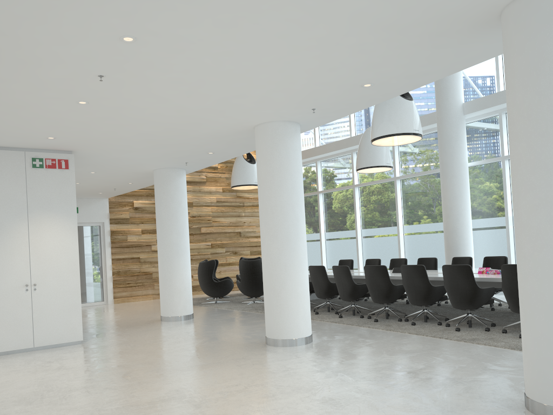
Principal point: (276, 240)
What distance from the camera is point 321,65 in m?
4.67

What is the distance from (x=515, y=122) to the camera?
11.9 feet

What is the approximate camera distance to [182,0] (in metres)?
3.33

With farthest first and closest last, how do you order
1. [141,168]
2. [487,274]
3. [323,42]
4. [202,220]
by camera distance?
[202,220] > [141,168] > [487,274] > [323,42]

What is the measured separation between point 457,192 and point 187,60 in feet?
28.5

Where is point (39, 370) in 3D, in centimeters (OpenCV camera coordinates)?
(-295, 161, 595)

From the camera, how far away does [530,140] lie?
350 centimetres

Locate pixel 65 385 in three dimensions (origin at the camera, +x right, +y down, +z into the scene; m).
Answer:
(-2.27, 1.56, 5.16)

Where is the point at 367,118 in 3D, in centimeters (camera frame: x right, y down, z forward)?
(278, -373, 1462)

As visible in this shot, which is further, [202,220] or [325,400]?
[202,220]

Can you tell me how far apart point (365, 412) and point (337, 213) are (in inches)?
480

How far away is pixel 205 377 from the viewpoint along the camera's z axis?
515 centimetres

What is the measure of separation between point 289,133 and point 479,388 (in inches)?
158

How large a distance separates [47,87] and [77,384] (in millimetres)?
3125

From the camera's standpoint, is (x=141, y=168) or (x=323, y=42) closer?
(x=323, y=42)

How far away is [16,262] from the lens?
7.20 meters

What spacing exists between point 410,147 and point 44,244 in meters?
9.88

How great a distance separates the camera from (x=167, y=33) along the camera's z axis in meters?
3.81

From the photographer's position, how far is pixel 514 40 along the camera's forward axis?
3589mm

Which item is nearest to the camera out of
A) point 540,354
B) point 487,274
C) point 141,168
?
point 540,354

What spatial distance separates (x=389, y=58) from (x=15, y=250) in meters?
5.95

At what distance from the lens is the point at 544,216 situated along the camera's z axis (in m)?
3.44

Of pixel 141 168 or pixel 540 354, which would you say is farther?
pixel 141 168
